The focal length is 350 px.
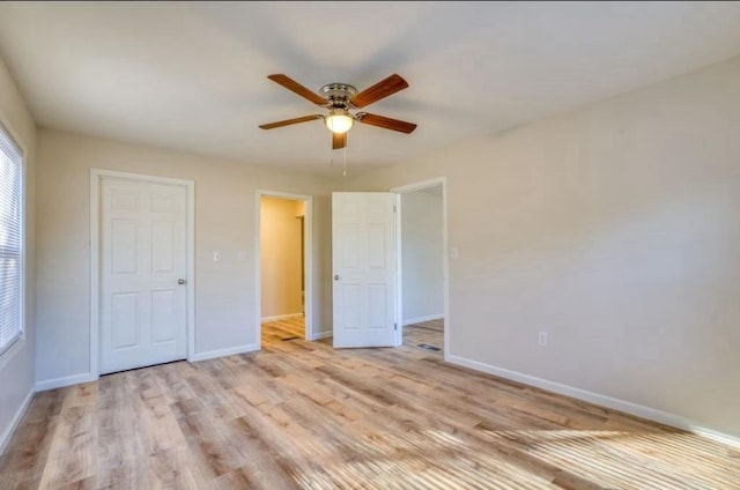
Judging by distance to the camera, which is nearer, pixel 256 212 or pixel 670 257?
pixel 670 257

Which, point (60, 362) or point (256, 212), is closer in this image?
point (60, 362)

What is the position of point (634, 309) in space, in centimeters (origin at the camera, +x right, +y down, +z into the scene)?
(192, 47, 251)

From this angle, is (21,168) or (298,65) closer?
(298,65)

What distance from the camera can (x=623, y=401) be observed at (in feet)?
8.32

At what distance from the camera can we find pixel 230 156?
4.01 m

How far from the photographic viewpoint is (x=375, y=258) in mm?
4523

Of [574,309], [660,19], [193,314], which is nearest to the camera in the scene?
[660,19]

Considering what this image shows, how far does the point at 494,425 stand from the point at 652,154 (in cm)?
219

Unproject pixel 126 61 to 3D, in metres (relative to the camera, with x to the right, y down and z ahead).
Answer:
(-1.46, -1.10, 2.08)

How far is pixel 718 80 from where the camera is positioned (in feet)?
7.14

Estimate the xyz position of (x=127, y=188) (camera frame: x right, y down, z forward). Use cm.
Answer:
(-252, -58, 359)

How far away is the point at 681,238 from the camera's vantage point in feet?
7.55

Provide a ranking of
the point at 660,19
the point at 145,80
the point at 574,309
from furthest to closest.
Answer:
the point at 574,309 → the point at 145,80 → the point at 660,19

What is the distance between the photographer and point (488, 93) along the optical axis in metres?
2.54

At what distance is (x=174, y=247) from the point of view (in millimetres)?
3844

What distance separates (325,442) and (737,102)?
10.8 ft

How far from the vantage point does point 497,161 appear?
3.38 m

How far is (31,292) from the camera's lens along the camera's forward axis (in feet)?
9.52

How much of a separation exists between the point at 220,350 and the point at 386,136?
3092 millimetres

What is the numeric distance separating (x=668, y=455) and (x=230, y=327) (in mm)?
4061

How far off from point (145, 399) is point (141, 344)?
3.25ft

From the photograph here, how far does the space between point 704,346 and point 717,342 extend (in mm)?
67
